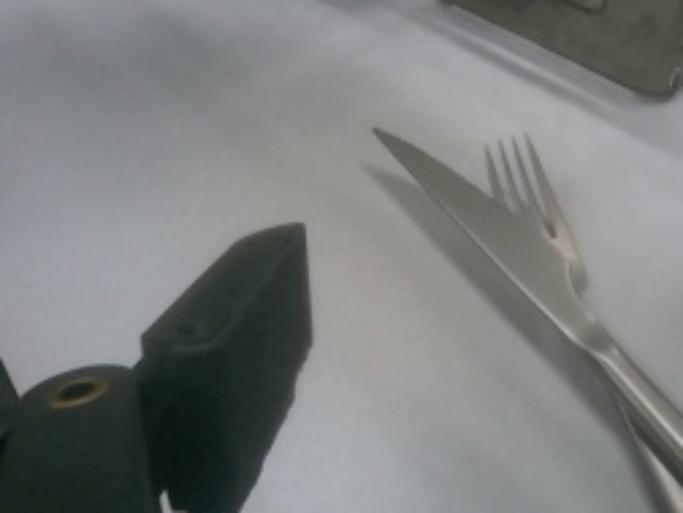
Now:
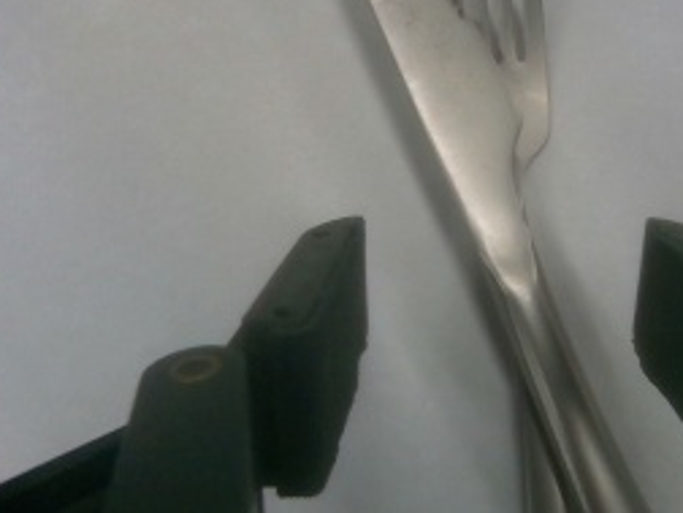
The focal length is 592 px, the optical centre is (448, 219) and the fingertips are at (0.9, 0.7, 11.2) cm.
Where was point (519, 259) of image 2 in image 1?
[599, 340]
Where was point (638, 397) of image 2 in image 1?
out of view
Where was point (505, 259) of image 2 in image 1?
[589, 341]
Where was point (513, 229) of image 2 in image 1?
[588, 322]
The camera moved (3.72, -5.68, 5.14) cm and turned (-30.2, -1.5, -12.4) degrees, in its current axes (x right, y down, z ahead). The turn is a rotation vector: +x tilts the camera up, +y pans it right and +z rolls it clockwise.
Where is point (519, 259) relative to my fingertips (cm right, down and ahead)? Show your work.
In image 1: (599, 340)
Lens distortion: small
With the camera's turn undone = (599, 340) rotated by (30.2, 1.5, 12.4) degrees = (623, 55)
Shift in y = 55 − 259 = -204 px
Pixels from centre = 55 − 219 = -164 px
Depth = (focal length × move down − pixels from centre × move ahead) / shift = (592 × (-5.68) − (-164) × 5.14) / (-204) = (-3362.56 − (-842.96)) / (-204) = -2519.6 / (-204) = 12.4 cm
Right of the camera = (x − centre x) × depth / focal length = (519 − 448) × 12.4 / 592 = 1.5 cm
Down from the camera = (y − centre y) × depth / focal length = (259 − 219) × 12.4 / 592 = 0.8 cm
From the fingertips = (right, down, depth) − fingertips = (1.5, 0.8, 12.4) − (0.9, 0.7, 11.2) = (0.6, 0.1, 1.2) cm
Between the fingers? maybe
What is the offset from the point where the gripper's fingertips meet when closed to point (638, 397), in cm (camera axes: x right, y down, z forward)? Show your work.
In image 1: out of view, so can't triangulate
Estimated depth ≈ 12.8 cm
Right of the camera = (x − centre x) × depth / focal length = (638 − 448) × 12.8 / 592 = 4.1 cm
Down from the camera = (y − centre y) × depth / focal length = (397 − 219) × 12.8 / 592 = 3.8 cm
From the fingertips = (right, down, depth) − fingertips = (4.1, 3.8, 12.8) − (0.9, 0.7, 11.2) = (3.2, 3.1, 1.6) cm
Between the fingers? no
